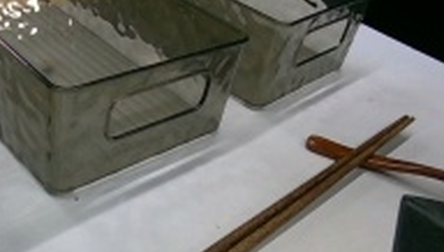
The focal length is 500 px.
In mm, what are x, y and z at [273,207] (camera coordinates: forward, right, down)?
(324, 32, 52)

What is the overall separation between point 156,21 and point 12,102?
0.157 metres

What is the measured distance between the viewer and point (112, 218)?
0.953 feet

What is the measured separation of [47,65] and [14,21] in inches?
3.27

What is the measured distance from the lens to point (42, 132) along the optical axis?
0.273m

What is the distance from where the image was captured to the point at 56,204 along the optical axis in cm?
28.8

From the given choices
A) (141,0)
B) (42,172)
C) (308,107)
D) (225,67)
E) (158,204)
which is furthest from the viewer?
(308,107)

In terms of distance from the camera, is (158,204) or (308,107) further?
(308,107)

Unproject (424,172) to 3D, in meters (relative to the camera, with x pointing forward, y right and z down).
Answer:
(0.386, 0.145, 0.035)

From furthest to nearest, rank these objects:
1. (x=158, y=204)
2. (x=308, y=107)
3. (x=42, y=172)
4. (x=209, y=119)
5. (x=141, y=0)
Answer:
(x=308, y=107) > (x=141, y=0) > (x=209, y=119) > (x=158, y=204) > (x=42, y=172)

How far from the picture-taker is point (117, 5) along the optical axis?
0.440 metres

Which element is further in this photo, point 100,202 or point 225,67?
point 225,67

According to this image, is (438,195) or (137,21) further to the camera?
(137,21)

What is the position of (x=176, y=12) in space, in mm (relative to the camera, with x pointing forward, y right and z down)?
(392, -36, -85)

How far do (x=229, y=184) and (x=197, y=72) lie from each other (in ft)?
0.257

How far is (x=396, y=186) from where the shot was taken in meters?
0.389

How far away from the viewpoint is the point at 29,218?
0.899 feet

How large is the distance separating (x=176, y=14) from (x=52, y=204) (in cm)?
18.0

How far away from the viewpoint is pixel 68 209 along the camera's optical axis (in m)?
0.287

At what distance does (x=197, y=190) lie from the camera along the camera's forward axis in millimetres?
330

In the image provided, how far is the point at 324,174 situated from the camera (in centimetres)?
36.2

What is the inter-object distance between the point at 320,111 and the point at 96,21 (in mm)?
218

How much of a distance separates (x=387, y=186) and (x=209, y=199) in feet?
0.467
